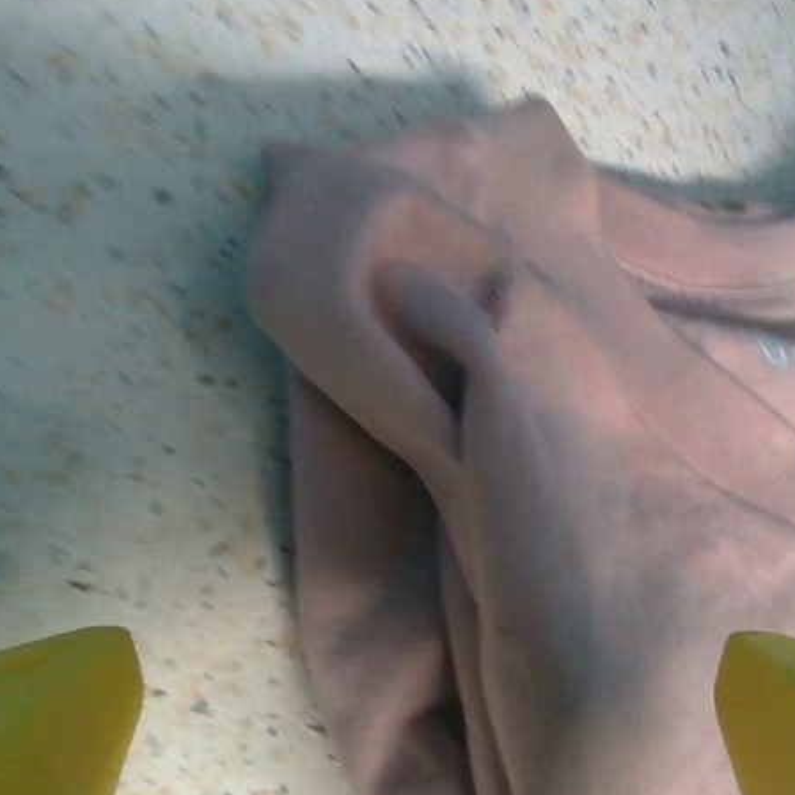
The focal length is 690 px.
gripper lateral delta to the t-shirt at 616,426 = 3.5 cm right
end effector to the t-shirt axial = 4.7 cm
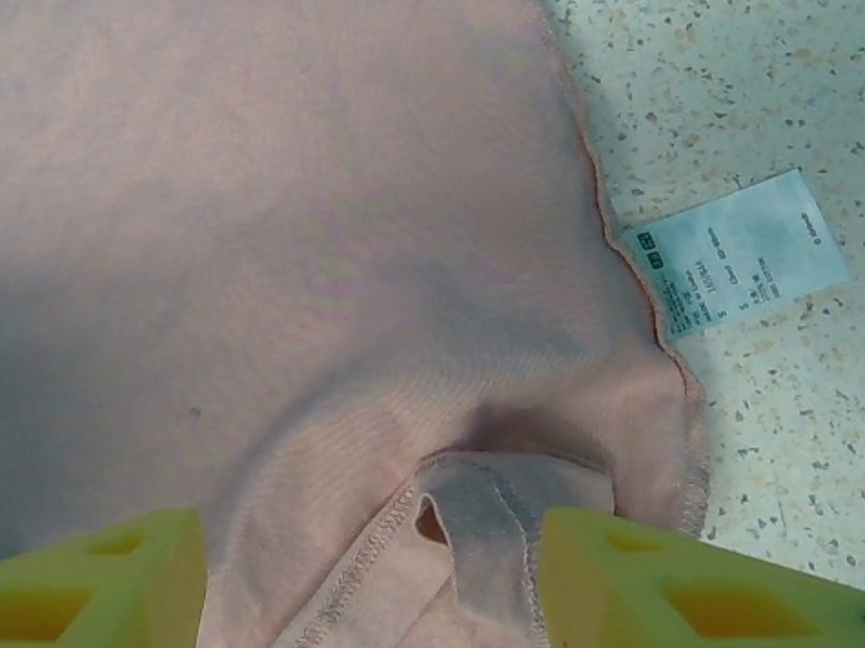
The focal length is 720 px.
gripper lateral delta to the cloth at 188,193 = 6.4 cm left
end effector to the cloth at 188,193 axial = 17.7 cm
